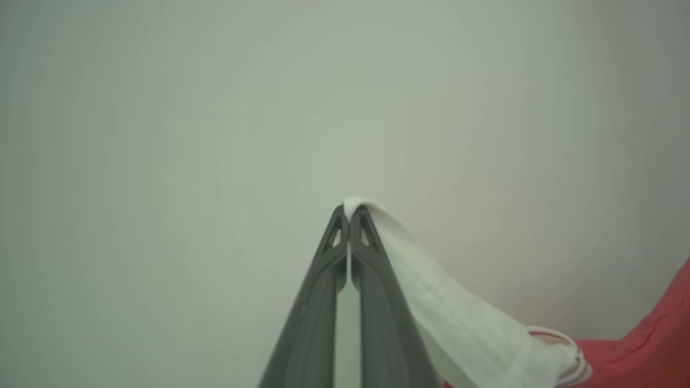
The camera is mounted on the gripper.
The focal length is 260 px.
(1) Measured from the camera, is the point at (506, 20) farther than the pale wall at (215, 108)?
[A] Yes
[B] No
Solution: A
(2) For the point at (490, 69) and the point at (624, 144), which is farther from the camera?
[A] the point at (624, 144)
[B] the point at (490, 69)
Solution: A
(3) What's the distance from my viewpoint to the point at (166, 331)?
[A] 0.493 metres
[B] 1.926 metres
[C] 0.249 metres
[D] 0.974 metres
Solution: C
(4) How far does the camera sit from the point at (144, 367)?
[A] 0.518 metres
[B] 0.114 metres
[C] 0.243 metres
Solution: C
(5) Depth ordering question: the point at (481, 45) in front of the point at (259, 242) relative to the camera?
[A] Yes
[B] No
Solution: B
(6) What's the as-the-crow-flies distance from the pale wall at (215, 108) to the point at (490, 69)?
[A] 0.390 metres
[B] 0.779 metres
[C] 0.098 metres
[D] 0.195 metres
Solution: A
(7) how far the point at (506, 20) from the point at (166, 331)
[A] 0.404 metres
[B] 0.602 metres
Solution: B
